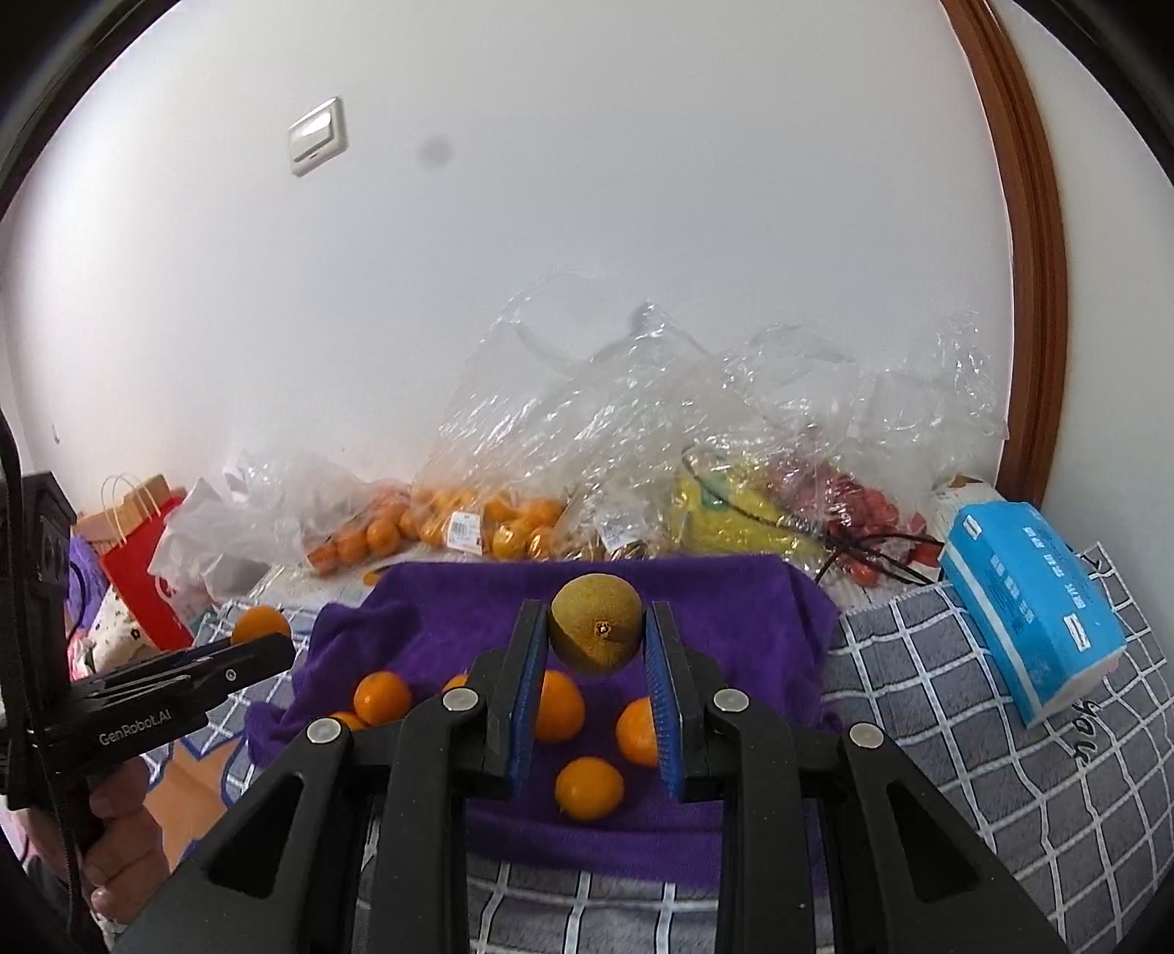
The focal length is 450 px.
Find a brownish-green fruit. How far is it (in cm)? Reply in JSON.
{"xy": [596, 614], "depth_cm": 11.1}
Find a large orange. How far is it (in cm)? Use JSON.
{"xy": [588, 787], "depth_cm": 18.9}
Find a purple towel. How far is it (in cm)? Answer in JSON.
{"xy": [756, 614], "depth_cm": 28.6}
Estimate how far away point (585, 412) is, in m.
0.412
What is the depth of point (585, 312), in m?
0.413
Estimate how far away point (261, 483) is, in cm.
35.0
